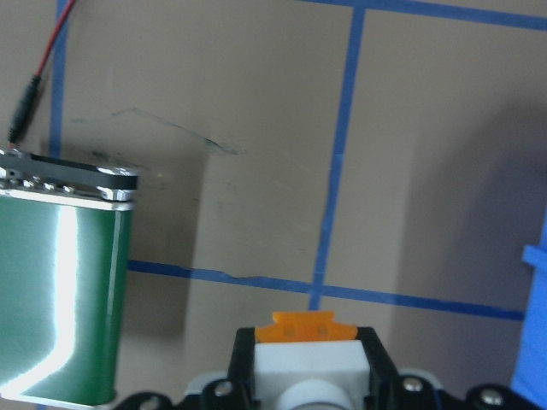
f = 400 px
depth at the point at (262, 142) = 33.1 centimeters
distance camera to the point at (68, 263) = 27.8 centimeters
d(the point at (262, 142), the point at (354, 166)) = 8.0 centimeters
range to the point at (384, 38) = 31.4 centimeters
